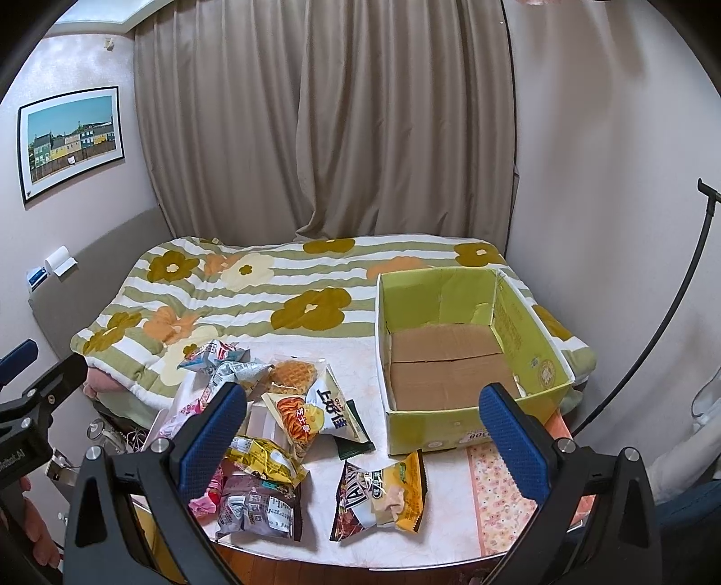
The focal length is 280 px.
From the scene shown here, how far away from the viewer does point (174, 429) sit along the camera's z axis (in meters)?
0.32

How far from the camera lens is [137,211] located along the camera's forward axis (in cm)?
120.1

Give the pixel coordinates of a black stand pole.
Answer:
[667,315]

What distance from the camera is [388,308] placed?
525 millimetres

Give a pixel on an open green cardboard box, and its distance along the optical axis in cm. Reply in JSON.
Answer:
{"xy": [455, 360], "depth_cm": 47.0}

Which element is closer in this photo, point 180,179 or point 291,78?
point 291,78

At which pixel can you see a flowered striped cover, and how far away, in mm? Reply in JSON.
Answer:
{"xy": [270, 293], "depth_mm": 1084}

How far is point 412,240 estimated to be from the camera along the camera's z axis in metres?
1.34

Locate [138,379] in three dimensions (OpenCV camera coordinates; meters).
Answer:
(-0.736, 0.239, 0.675)

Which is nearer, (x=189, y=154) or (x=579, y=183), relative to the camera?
(x=579, y=183)

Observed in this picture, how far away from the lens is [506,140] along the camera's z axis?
113.0cm

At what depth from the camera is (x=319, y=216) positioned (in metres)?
1.48

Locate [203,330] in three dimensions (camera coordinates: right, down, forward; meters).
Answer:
(-0.566, 0.085, 0.883)

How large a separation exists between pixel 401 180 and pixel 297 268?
2.413ft

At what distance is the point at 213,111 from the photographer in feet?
3.67

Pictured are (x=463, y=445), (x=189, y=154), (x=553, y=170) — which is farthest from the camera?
(x=189, y=154)

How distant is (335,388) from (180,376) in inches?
25.07

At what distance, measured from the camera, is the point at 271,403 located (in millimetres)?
373

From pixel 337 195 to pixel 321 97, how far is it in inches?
21.87

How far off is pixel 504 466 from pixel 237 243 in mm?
1813
